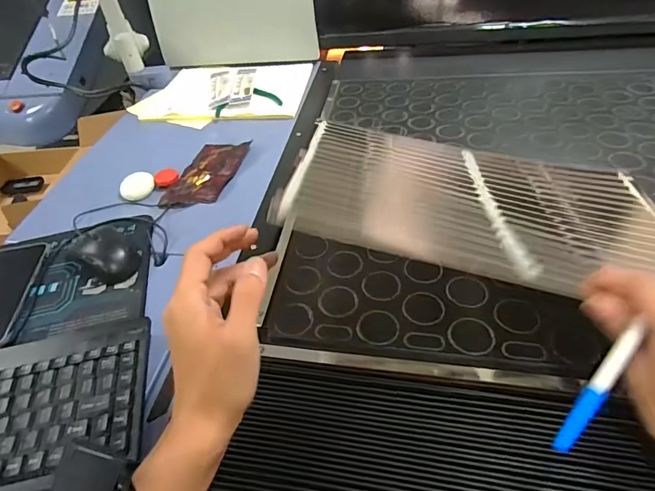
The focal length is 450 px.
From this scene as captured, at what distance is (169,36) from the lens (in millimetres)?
980

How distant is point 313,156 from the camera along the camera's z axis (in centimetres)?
48.7

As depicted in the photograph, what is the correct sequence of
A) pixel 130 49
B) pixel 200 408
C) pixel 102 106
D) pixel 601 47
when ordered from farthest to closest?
pixel 102 106
pixel 601 47
pixel 130 49
pixel 200 408

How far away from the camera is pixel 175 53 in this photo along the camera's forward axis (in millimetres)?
1000

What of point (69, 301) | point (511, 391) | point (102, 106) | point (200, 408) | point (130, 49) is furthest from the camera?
point (102, 106)

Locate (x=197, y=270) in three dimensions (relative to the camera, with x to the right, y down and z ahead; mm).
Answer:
(-91, 17, 312)

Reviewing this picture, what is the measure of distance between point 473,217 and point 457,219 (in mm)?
21

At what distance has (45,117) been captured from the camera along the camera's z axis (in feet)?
4.688

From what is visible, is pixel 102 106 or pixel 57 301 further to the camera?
pixel 102 106

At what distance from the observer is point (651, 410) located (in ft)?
1.045

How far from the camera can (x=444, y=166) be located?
1.812ft

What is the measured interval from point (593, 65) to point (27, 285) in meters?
1.221

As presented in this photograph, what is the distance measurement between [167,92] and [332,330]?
0.698 m

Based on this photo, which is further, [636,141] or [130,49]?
[130,49]

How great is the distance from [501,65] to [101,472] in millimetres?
1261

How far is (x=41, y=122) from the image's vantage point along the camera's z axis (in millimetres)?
1420

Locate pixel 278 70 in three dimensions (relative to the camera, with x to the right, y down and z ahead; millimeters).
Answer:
(-111, -395, 975)

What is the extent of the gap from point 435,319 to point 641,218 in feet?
0.889

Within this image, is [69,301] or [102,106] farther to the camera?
[102,106]

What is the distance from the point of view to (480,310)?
1.544 ft

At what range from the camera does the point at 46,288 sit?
1.780 ft

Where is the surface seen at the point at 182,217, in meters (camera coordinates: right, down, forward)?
(-0.203, -0.040, 0.614)

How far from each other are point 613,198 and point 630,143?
16.6 centimetres
